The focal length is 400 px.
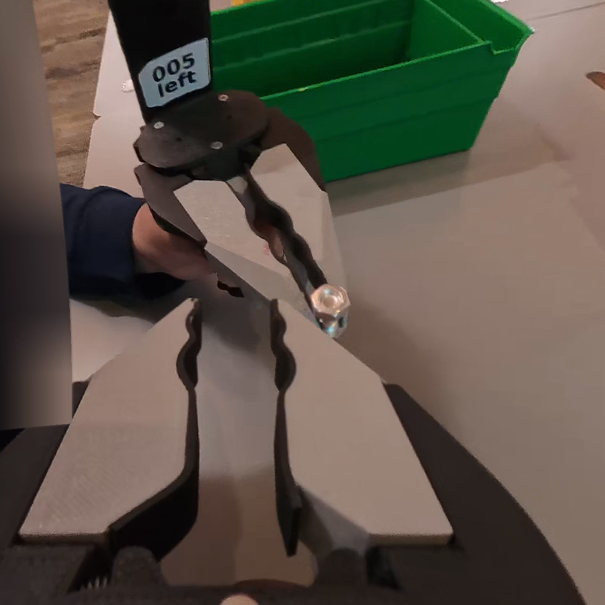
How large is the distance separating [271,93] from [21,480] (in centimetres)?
56.0

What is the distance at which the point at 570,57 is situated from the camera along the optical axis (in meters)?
0.570

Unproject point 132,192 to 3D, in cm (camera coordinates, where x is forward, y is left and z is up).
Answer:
(44.6, 19.6, 12.4)

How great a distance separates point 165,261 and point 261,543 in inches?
7.63

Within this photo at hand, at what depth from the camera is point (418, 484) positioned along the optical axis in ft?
0.239

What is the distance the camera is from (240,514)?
235 millimetres

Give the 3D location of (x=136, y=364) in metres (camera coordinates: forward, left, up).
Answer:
(0.094, 0.042, -0.015)

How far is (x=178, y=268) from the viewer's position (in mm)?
283

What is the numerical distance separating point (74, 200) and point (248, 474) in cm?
26.0

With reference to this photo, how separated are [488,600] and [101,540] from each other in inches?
2.20

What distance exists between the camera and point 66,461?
0.066 metres

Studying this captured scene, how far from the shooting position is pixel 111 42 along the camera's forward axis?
0.736 metres

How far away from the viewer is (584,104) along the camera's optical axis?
19.80 inches

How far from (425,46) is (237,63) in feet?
0.702

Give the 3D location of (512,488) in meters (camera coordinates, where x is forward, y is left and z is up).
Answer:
(0.250, -0.119, -0.110)

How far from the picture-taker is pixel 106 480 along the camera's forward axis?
0.064 meters

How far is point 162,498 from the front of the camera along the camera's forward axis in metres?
0.062

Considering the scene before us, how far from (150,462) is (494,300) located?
0.321 m
